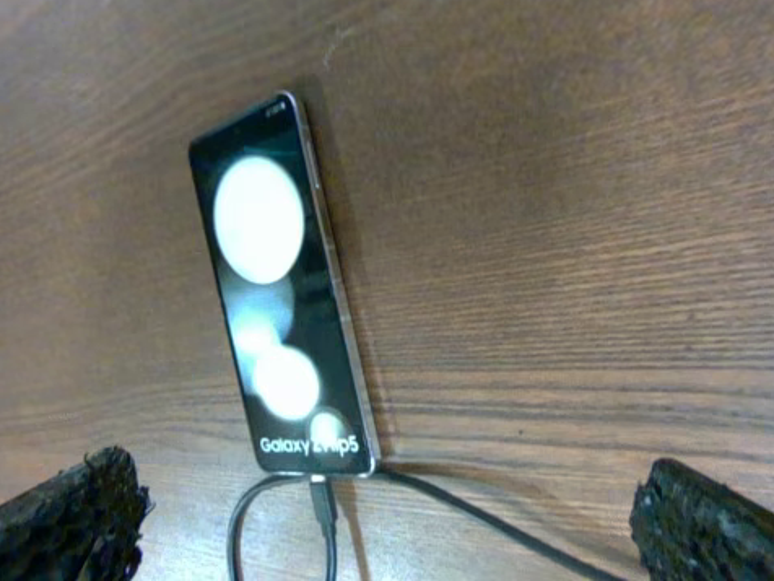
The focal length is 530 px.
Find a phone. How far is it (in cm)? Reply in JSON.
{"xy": [254, 163], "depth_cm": 23.2}
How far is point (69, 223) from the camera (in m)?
0.336
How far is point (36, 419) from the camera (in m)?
0.397
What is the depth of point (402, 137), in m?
0.203
